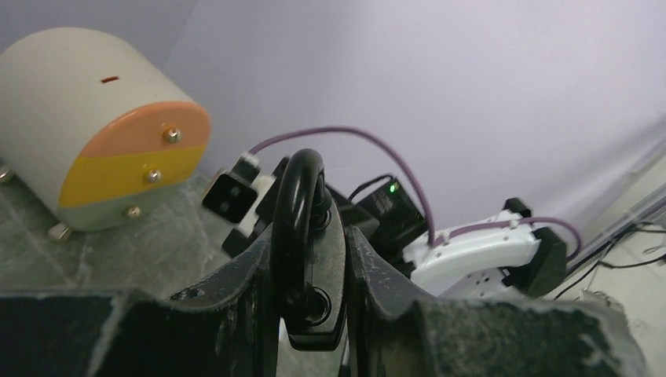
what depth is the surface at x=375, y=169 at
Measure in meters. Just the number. 0.790
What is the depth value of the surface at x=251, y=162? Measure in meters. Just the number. 0.324
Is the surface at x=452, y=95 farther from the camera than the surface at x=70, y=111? yes
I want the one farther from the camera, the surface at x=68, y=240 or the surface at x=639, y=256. surface at x=639, y=256
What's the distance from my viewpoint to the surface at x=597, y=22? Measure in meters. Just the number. 0.659
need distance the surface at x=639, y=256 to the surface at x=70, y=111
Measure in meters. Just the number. 1.017
